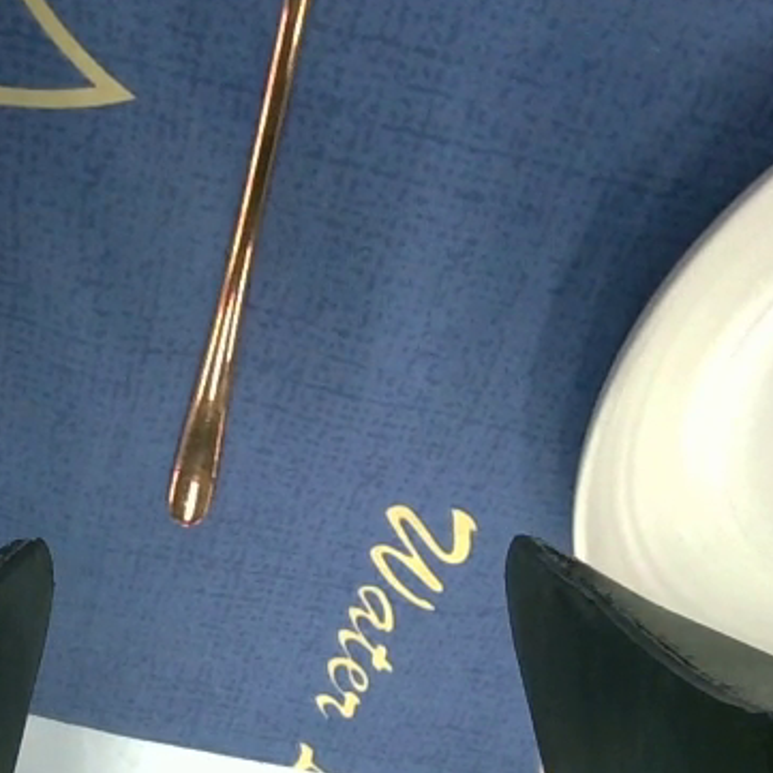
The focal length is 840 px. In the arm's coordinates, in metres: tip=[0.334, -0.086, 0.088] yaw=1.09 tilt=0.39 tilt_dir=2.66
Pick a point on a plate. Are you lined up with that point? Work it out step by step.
Plate: pixel (761, 482)
Spot straight below the gripper: (278, 398)
Offset right in the image ≈ 0.125 m
Offset up in the image ≈ -0.024 m
Image right, in the arm's axes = (cos(yaw), sin(yaw)) = (cos(1.09), sin(1.09)) = (0.462, 0.887)
Image up, in the arm's axes = (-sin(yaw), cos(yaw)) = (-0.887, 0.462)
Move = offset right × image right + offset up × image up = 0.125 × (0.462, 0.887) + (-0.024) × (-0.887, 0.462) = (0.079, 0.100) m
Goal = tip + move = (0.334, -0.086) + (0.079, 0.100) = (0.413, 0.014) m
Distance to move = √(0.079² + 0.100²) = 0.127 m
Lined up (within 0.02 m)? 0.127 ≥ 0.02, so no
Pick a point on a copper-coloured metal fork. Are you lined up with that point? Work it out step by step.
Copper-coloured metal fork: pixel (204, 429)
Spot straight below the gripper: (278, 398)
Offset right in the image ≈ -0.020 m
Offset up in the image ≈ -0.010 m
Image right, in the arm's axes = (cos(yaw), sin(yaw)) = (cos(1.09), sin(1.09)) = (0.462, 0.887)
Image up, in the arm's axes = (-sin(yaw), cos(yaw)) = (-0.887, 0.462)
Move = offset right × image right + offset up × image up = -0.020 × (0.462, 0.887) + (-0.010) × (-0.887, 0.462) = (0.000, -0.022) m
Goal = tip + move = (0.334, -0.086) + (0.000, -0.022) = (0.334, -0.108) m
Distance to move = √(0.000² + (-0.022)²) = 0.022 m
Lined up (within 0.02 m)? 0.022 ≥ 0.02, so no
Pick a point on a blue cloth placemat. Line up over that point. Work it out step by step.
Blue cloth placemat: pixel (527, 118)
Spot straight below the gripper: (278, 398)
Offset right in the image ≈ 0.054 m
Offset up in the image ≈ 0.065 m
Image right, in the arm's axes = (cos(yaw), sin(yaw)) = (cos(1.09), sin(1.09)) = (0.462, 0.887)
Image up, in the arm's axes = (-sin(yaw), cos(yaw)) = (-0.887, 0.462)
Move = offset right × image right + offset up × image up = 0.054 × (0.462, 0.887) + 0.065 × (-0.887, 0.462) = (-0.033, 0.078) m
Goal = tip + move = (0.334, -0.086) + (-0.033, 0.078) = (0.301, -0.008) m
Distance to move = √((-0.033)² + 0.078²) = 0.085 m
Lined up to begin with (within 0.02 m)? 0.085 ≥ 0.02, so no
